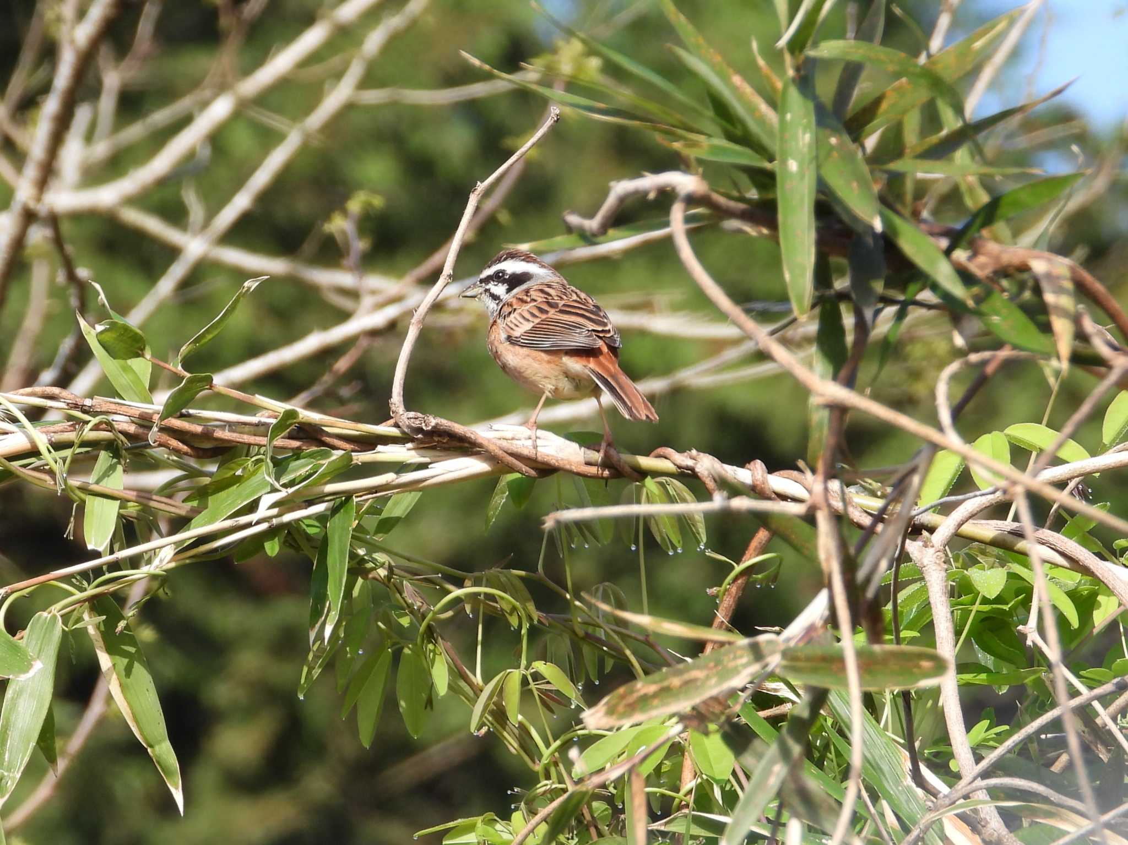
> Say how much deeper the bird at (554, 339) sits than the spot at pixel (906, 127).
37.6 cm
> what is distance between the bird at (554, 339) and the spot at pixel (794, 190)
40.8 cm
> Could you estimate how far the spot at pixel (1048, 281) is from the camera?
46.0 cm
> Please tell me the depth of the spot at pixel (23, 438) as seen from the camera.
54.7 cm
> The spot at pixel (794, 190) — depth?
46.1 cm
